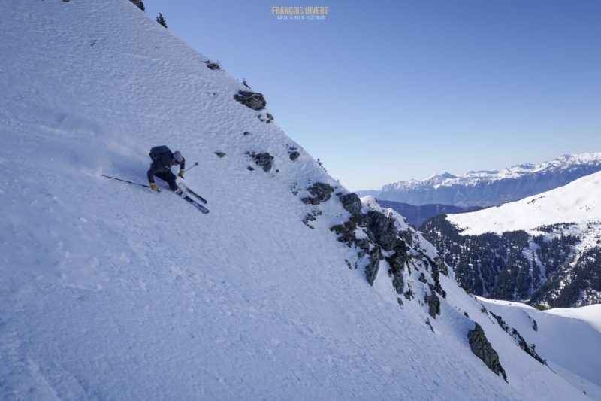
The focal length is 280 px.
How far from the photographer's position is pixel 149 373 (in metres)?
6.53

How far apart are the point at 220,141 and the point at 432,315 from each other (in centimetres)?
2237

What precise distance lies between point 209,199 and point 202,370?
440 inches

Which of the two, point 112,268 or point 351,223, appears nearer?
point 112,268

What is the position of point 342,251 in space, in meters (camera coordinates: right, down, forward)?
(3.05, 3.74, 20.30)

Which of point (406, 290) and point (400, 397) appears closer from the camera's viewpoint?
point (400, 397)

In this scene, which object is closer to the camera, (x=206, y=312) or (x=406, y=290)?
(x=206, y=312)

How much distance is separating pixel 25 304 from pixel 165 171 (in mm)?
9517

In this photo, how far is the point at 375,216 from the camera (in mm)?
25094

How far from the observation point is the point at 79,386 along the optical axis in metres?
5.44

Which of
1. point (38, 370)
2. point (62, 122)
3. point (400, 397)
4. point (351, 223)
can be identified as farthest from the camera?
point (351, 223)

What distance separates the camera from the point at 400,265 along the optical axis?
75.3 ft

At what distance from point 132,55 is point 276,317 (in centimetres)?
2604

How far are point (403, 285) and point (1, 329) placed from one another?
72.3 ft

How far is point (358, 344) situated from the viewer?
42.5 feet

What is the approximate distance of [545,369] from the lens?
99.6 feet

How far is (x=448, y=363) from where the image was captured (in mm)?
16219

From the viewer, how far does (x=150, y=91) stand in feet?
74.0

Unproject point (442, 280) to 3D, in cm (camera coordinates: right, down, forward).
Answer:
(1955, 1099, 3825)

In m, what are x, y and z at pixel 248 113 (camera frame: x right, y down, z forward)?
(-5.08, -8.41, 26.97)

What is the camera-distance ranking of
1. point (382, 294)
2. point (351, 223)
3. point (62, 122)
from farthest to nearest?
point (351, 223) > point (382, 294) > point (62, 122)

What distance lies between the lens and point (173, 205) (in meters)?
14.5

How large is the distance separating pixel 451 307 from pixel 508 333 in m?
22.3
